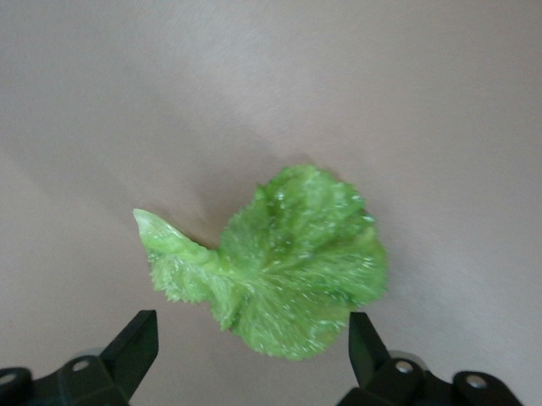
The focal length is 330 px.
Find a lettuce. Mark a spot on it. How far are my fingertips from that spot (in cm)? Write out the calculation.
Where the fingertips would meet: pixel (253, 330), depth ≈ 16.4 cm
Lettuce: pixel (279, 262), depth ≈ 21.8 cm
Ahead = object depth - fingertip depth = 21.8 - 16.4 = 5.4 cm
Right of the fingertips ≈ 1.4 cm
Down from the fingertips ≈ -2.5 cm
Total distance = sqrt(ahead^2 + right^2 + down^2) = sqrt(5.4^2 + 1.4^2 + (-2.5)^2) = 6.1 cm
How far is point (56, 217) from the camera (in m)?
0.226
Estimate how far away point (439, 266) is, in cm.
22.2
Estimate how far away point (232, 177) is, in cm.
21.7
